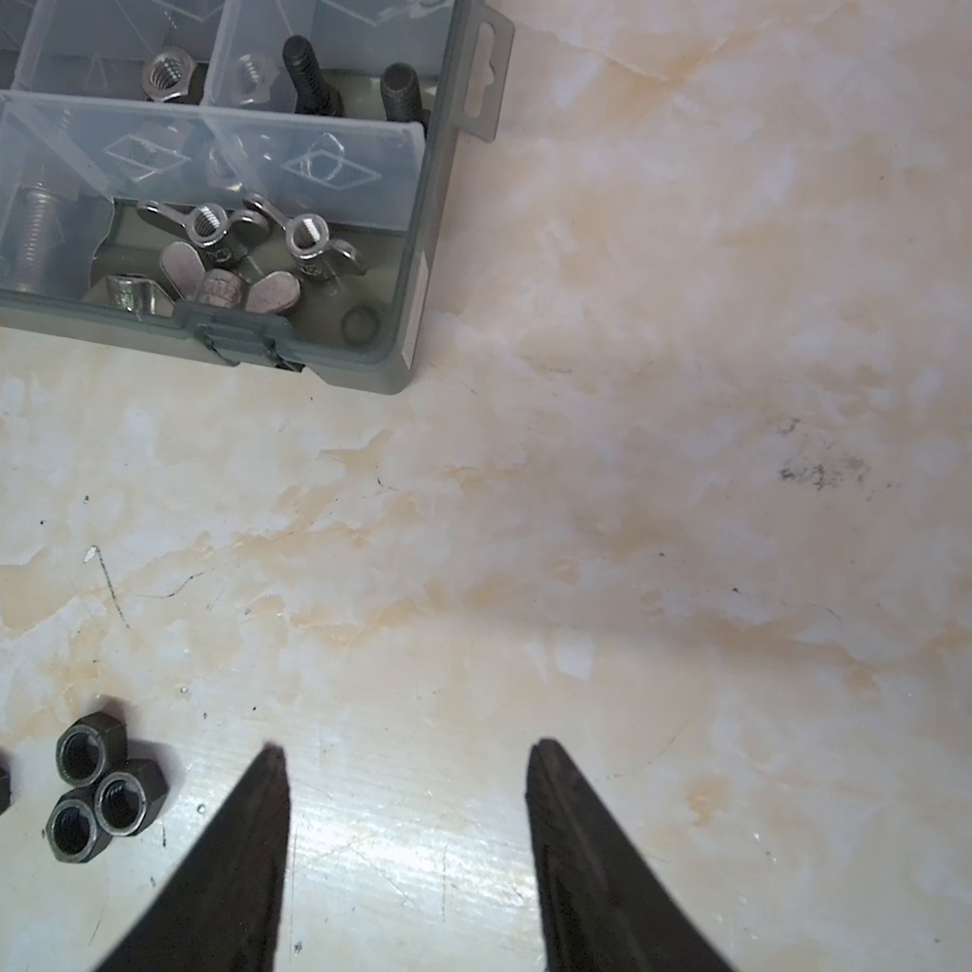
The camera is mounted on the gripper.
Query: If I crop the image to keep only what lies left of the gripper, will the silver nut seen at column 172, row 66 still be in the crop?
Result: Yes.
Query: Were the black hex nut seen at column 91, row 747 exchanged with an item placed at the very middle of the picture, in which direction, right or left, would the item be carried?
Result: Left.
